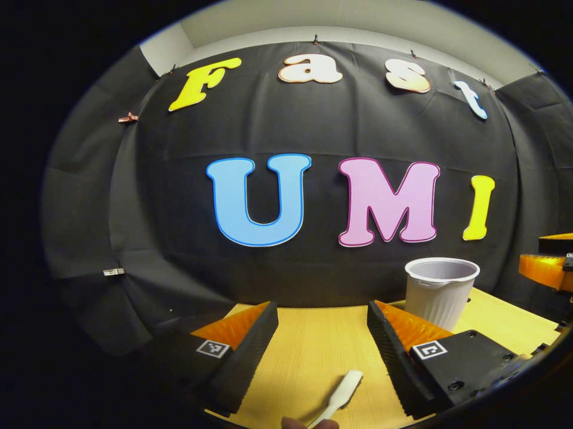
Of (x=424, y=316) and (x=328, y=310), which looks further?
(x=328, y=310)

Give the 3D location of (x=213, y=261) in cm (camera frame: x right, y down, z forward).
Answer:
(-23.8, 16.8, 56.8)

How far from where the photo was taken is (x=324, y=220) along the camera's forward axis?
50.8cm

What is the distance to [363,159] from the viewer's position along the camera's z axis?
0.475 metres

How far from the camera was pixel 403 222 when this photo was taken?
0.472 meters

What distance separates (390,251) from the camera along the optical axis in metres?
0.491

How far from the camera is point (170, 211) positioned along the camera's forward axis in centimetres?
57.0

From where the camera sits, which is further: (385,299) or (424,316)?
(385,299)

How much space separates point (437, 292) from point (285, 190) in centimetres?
47.9

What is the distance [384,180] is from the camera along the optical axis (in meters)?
0.468

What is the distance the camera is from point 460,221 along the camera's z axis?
1.406 ft

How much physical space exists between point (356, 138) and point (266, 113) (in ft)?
0.942

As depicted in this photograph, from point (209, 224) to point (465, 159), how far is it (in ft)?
2.899

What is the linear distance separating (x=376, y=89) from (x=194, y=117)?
2.123 feet

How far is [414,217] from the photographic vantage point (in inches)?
18.26

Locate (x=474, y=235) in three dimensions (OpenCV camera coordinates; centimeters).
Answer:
(64.7, 8.3, 41.8)

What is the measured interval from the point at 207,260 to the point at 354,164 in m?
0.557

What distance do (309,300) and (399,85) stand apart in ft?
3.022

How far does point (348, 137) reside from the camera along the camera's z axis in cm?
48.1

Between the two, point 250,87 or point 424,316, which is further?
point 250,87

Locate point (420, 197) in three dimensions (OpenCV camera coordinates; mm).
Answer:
(387, -60, 456)
